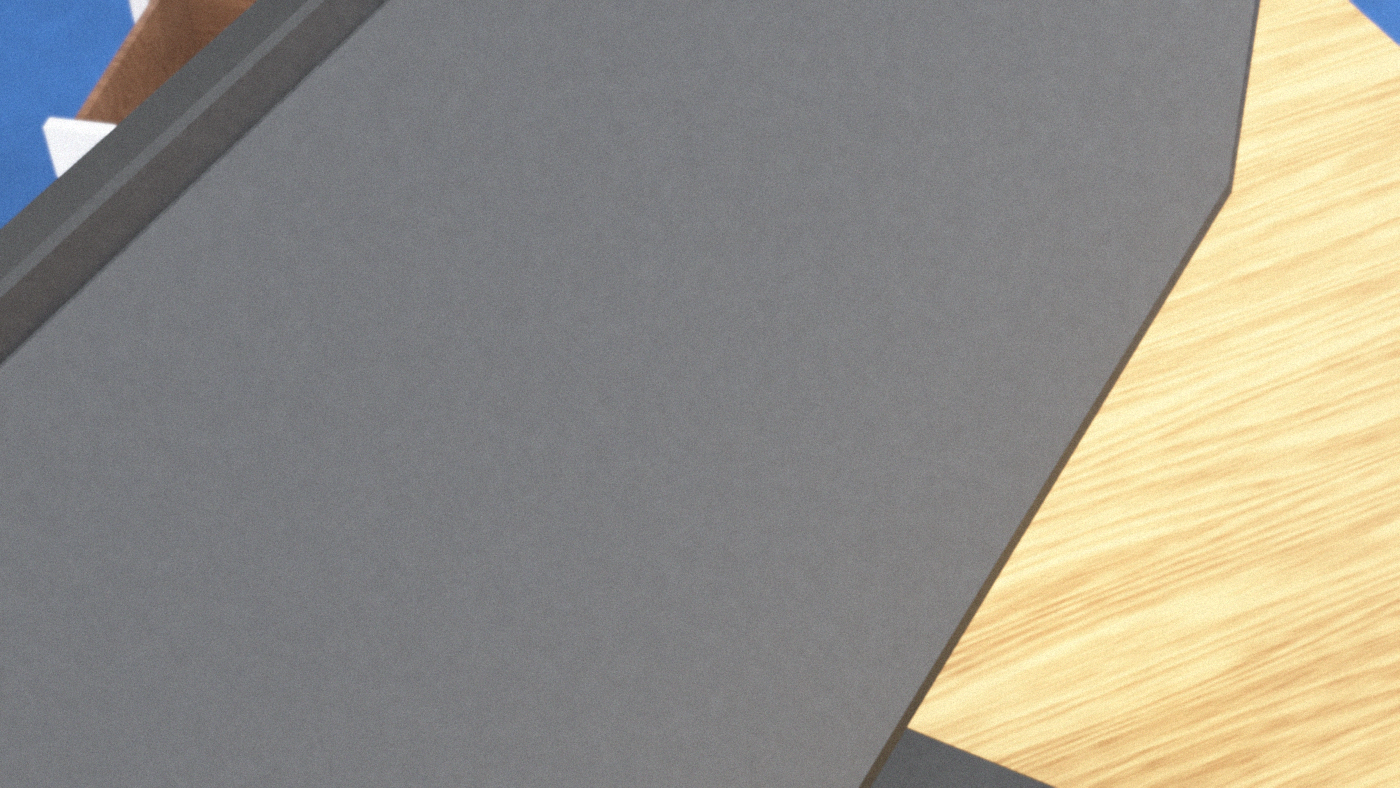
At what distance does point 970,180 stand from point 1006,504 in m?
0.16

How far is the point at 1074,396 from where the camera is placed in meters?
0.75

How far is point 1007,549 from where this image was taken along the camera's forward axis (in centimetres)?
73.8

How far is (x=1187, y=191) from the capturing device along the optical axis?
797 millimetres

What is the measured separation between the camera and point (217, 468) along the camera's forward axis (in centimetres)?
33.0

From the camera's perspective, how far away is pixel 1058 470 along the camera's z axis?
0.76 m

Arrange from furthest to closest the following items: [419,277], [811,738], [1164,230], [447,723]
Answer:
[1164,230], [811,738], [447,723], [419,277]

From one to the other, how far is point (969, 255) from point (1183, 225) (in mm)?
224

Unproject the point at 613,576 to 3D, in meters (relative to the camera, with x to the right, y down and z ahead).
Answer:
(-0.016, 0.035, 0.467)

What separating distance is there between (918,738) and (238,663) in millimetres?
492

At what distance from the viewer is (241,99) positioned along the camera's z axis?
0.31m

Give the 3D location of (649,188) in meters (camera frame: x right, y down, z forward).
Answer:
(-0.009, -0.036, 0.425)

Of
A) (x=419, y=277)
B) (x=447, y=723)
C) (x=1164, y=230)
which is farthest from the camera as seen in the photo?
(x=1164, y=230)

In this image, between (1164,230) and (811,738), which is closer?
(811,738)

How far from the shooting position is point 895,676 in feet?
2.20

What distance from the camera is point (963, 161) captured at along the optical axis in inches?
22.71

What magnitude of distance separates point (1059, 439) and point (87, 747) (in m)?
0.47

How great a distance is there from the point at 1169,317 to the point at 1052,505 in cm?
11.5

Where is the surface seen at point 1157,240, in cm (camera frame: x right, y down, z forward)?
(14.6, -4.9, 78.2)

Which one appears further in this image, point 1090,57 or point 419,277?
point 1090,57

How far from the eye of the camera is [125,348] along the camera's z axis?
0.30 m

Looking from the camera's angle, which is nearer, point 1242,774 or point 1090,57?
point 1090,57

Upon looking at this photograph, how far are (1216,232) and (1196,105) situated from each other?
0.810 feet
